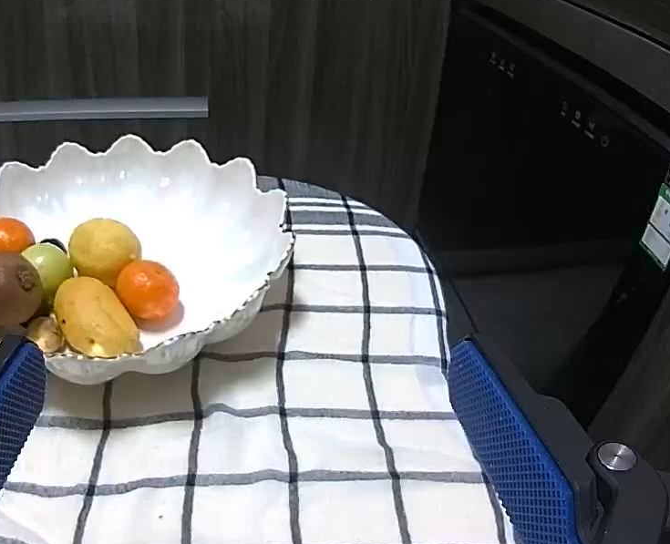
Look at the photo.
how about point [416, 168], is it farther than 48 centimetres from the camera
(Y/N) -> Y.
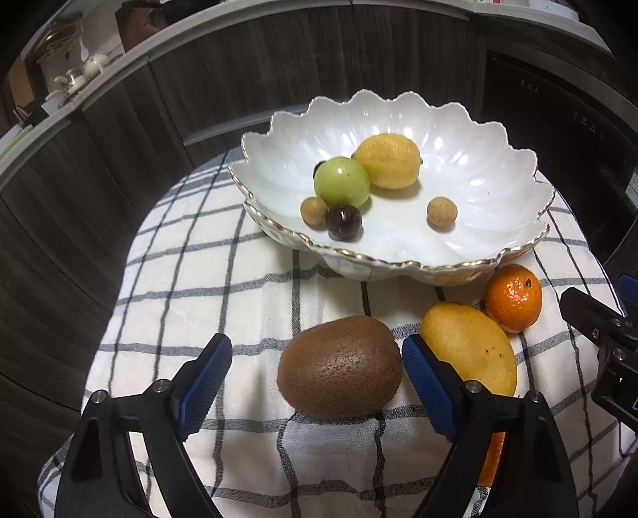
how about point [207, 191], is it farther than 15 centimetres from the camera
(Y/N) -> Y.
